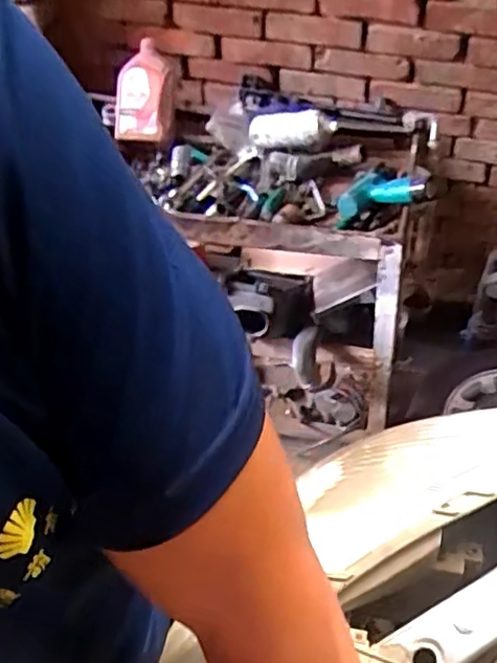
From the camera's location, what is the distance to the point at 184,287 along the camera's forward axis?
29.2 cm

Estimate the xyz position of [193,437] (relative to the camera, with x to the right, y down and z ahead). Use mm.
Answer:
(-23, 47, 280)

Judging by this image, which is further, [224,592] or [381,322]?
[381,322]

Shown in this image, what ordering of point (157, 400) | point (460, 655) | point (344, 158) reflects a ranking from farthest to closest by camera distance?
1. point (344, 158)
2. point (460, 655)
3. point (157, 400)

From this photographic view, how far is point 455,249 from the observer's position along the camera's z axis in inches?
74.76

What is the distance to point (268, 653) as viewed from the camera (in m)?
0.306

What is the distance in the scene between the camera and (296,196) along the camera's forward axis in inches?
52.33

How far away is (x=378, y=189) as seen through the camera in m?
1.200

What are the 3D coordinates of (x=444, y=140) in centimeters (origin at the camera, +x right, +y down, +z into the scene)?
(52.0, -49.5, 170.8)

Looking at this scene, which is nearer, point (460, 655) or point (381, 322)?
point (460, 655)

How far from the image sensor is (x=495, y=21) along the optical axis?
1.460 metres

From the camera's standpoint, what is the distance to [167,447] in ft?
0.907

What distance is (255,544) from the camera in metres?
0.303

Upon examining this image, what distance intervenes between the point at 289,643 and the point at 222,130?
125.1 centimetres

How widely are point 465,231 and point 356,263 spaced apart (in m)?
0.601

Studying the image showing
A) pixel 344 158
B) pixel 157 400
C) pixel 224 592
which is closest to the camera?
pixel 157 400

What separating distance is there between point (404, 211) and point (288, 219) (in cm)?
21.8

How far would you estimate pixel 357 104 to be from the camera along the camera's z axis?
1692 mm

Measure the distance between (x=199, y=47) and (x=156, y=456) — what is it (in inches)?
64.75

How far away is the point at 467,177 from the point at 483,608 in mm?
1517

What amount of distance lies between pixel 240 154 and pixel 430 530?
3.572 ft

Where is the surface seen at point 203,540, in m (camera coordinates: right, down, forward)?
(-0.021, 0.101, 0.303)
